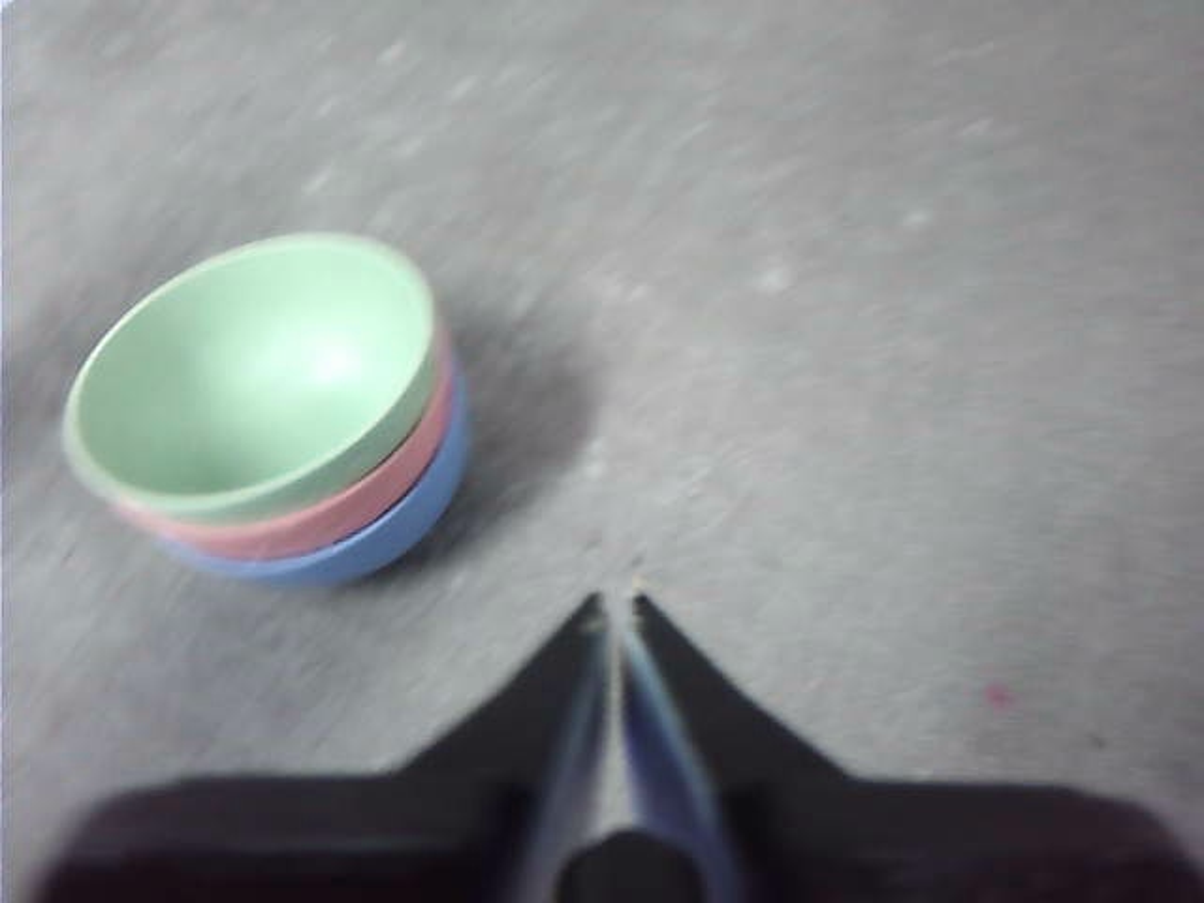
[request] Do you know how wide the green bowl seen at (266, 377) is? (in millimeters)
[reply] roughly 148 mm
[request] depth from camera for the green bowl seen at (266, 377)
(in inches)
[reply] Around 16.5 in.
